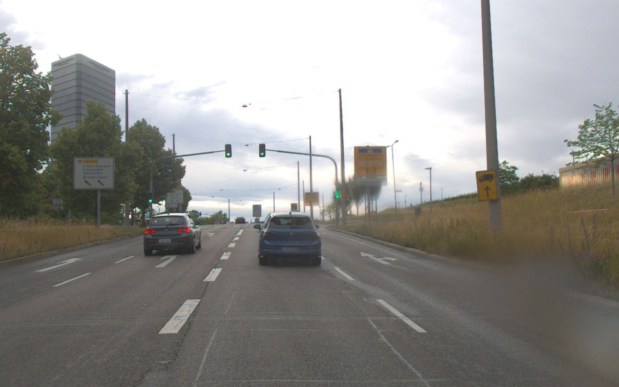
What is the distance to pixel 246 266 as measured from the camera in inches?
684

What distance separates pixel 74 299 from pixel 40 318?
2.14m

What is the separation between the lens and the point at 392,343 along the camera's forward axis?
736 centimetres

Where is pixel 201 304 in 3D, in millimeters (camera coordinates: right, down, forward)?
(-1783, 1750, 10500)

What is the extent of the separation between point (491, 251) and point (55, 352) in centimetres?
1207

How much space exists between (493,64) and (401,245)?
24.3 feet

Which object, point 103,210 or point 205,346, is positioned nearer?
point 205,346

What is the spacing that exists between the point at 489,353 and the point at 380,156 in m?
32.8

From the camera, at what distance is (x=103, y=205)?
4207 centimetres

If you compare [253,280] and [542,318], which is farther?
[253,280]

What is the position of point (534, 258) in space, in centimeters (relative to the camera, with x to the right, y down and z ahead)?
(505, 140, 1430)

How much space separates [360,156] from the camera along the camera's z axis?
39.3m

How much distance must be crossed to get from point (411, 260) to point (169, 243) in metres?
8.03

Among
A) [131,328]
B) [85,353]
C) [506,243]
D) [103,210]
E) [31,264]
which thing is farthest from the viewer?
[103,210]

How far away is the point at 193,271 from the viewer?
16466 mm

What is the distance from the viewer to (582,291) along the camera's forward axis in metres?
11.0

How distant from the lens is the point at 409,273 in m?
15.5

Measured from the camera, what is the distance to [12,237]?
85.0ft

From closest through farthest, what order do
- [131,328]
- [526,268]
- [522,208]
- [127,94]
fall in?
[131,328], [526,268], [522,208], [127,94]

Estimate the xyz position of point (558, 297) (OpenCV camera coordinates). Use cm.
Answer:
(437, 174, 1122)

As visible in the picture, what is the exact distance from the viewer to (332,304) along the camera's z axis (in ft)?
34.5

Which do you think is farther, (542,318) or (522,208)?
(522,208)

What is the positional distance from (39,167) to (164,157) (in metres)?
33.7
